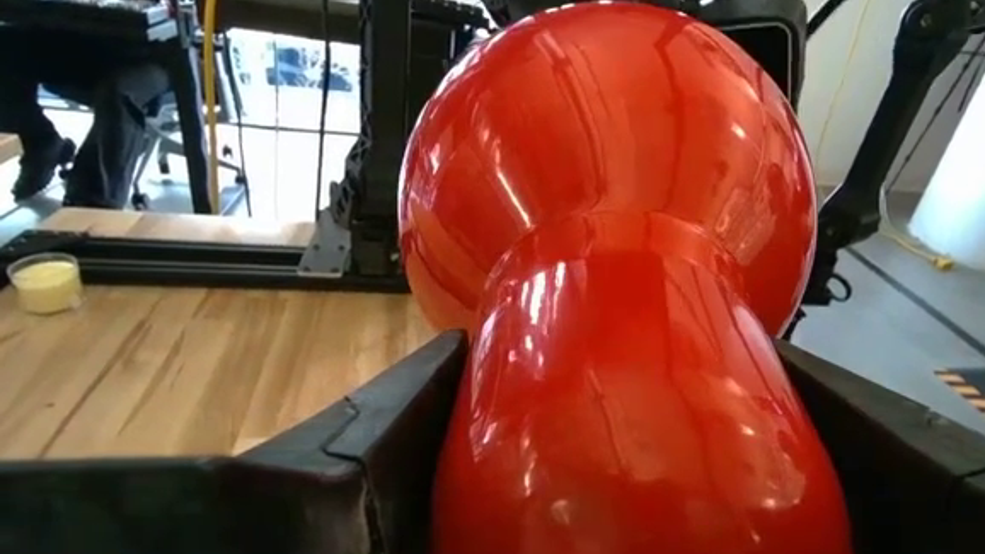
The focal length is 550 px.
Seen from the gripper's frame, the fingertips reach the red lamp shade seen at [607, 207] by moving 0 millimetres right, 31 millimetres up and 1 millimetre forward.
